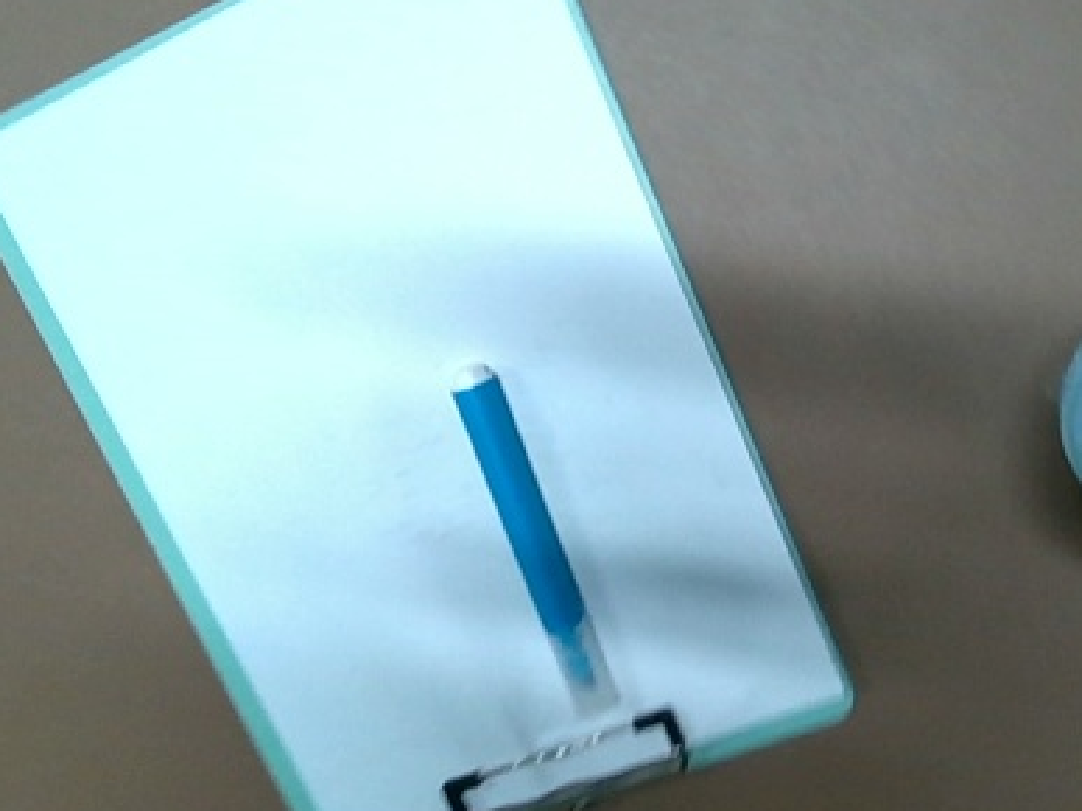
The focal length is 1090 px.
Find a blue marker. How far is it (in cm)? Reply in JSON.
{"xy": [482, 398], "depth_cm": 36.7}
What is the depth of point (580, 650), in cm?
39.5
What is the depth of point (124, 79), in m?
0.365
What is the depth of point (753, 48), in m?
0.344
